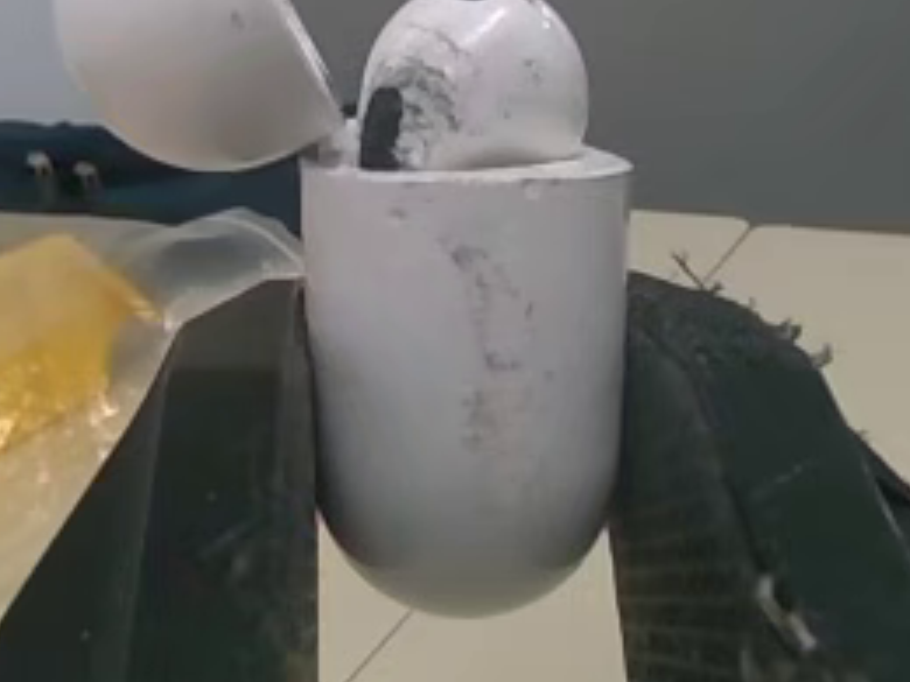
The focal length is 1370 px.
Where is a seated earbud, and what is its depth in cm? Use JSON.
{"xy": [474, 71], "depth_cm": 8.2}
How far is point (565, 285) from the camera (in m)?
0.080
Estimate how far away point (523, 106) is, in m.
0.083
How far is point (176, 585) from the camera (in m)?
0.066
